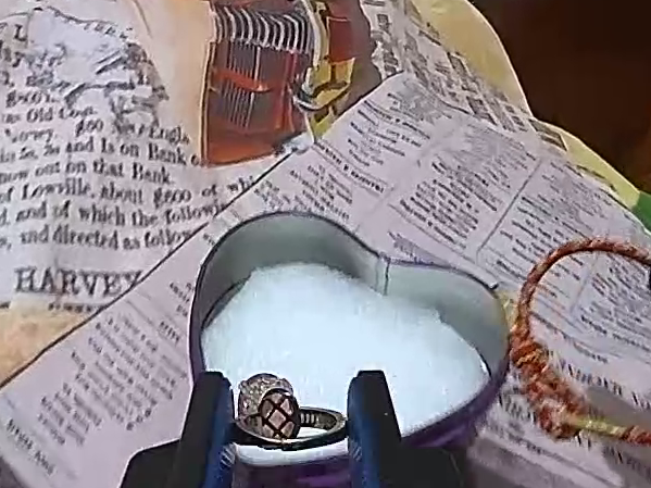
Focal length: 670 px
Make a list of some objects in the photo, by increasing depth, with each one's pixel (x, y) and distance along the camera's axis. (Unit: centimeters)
- silver ring: [329, 426], 14.4 cm
- white granular material: [314, 327], 21.2 cm
- purple heart-shaped box: [458, 298], 21.4 cm

